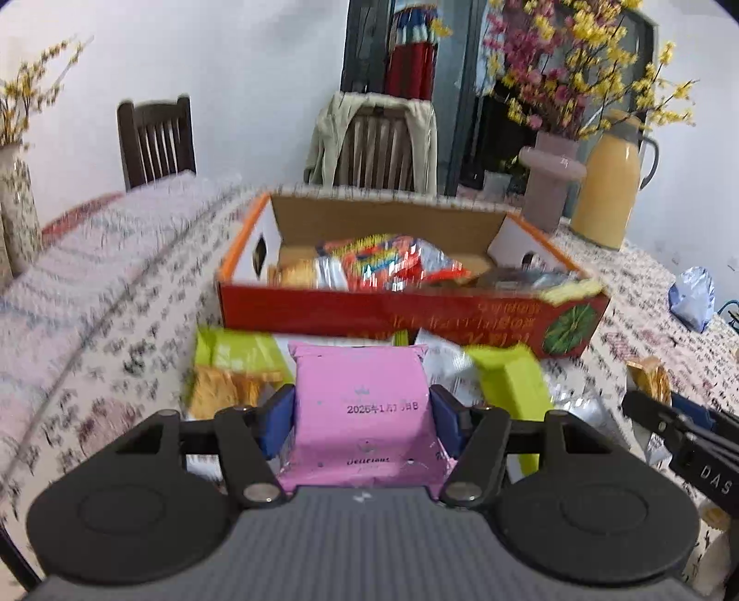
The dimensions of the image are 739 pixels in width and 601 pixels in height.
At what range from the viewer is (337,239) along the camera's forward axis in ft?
1.455

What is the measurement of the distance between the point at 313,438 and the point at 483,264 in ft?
1.294

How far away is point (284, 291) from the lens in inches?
8.66

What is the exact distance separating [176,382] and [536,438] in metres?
0.239

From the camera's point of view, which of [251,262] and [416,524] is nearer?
[416,524]

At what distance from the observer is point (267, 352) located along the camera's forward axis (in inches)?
8.88

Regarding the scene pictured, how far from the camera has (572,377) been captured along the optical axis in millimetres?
274

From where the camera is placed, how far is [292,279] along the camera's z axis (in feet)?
1.055

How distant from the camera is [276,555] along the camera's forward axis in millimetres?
42

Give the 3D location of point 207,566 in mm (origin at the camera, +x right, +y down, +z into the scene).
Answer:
(-24, 39, 37)

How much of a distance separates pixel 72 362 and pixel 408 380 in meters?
0.285

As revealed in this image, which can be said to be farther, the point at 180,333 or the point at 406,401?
the point at 180,333

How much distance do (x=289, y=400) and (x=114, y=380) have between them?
0.630 ft

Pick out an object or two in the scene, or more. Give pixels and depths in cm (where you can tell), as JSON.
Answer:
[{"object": "red cardboard box", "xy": [384, 312], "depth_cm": 23.6}, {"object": "pink snack packet", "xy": [360, 402], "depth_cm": 13.2}, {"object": "lime-green packet", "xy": [508, 384], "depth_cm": 18.1}, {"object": "patterned vase", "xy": [16, 208]}]

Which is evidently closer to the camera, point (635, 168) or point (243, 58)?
point (635, 168)

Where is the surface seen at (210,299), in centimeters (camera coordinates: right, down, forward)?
(-15.4, -0.8, 32.3)

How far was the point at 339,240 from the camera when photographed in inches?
17.47

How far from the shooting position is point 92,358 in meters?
0.230
